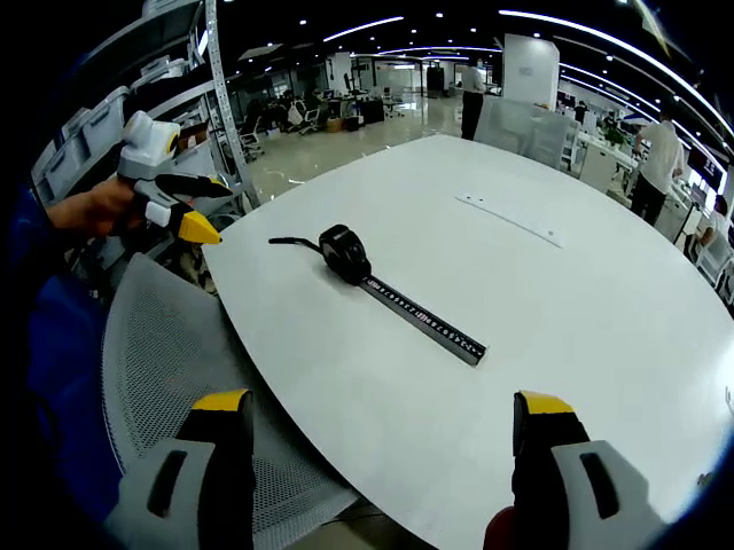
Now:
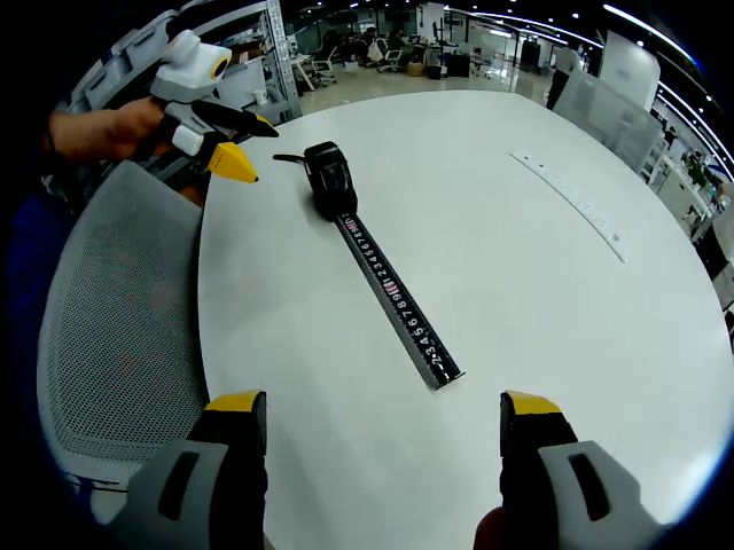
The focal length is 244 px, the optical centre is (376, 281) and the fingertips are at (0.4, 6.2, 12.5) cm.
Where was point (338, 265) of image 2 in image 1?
[377, 314]
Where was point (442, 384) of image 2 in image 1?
[479, 359]
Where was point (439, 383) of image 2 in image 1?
[477, 359]
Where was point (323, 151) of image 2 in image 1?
[339, 234]
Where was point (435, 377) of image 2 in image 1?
[474, 356]
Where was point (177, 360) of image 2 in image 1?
[264, 427]
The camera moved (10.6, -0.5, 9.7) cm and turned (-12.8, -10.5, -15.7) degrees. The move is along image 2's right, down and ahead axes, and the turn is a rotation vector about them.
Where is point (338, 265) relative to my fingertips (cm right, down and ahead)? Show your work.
In image 1: (377, 314)
Lens distortion: small
Without the rotation = (377, 314) rotated by (12.8, 10.5, 15.7) degrees = (420, 265)
Shift in x = 420 - 338 = 82 px
Pixels from centre = 420 - 376 = 44 px
Depth = (focal length × move right - pixels from centre × move ahead) / shift = (244 × 10.6 - 44 × 9.7) / 82 = (2586.4 - 426.8) / 82 = 2159.6 / 82 = 26.3 cm
Right of the camera = (x - centre x) × depth / focal length = (338 - 376) × 26.3 / 244 = -4.1 cm
Down from the camera = (y - centre y) × depth / focal length = (265 - 281) × 26.3 / 244 = -1.7 cm
From the fingertips = (right, down, depth) - fingertips = (-4.1, -1.7, 26.3) - (0.4, 6.2, 12.5) = (-4.5, -7.9, 13.8) cm
Is that point where the fingertips would close? no
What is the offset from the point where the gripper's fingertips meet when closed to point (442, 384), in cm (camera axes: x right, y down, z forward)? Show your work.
In image 1: (479, 359)
Lens distortion: too large to triangulate
Depth ≈ 17.8 cm
Right of the camera ≈ 5.3 cm
Down from the camera ≈ 8.2 cm
From the fingertips = (right, down, depth) - fingertips = (5.3, 8.2, 17.8) - (0.4, 6.2, 12.5) = (4.9, 2.0, 5.3) cm
Is that point where the fingertips would close? no
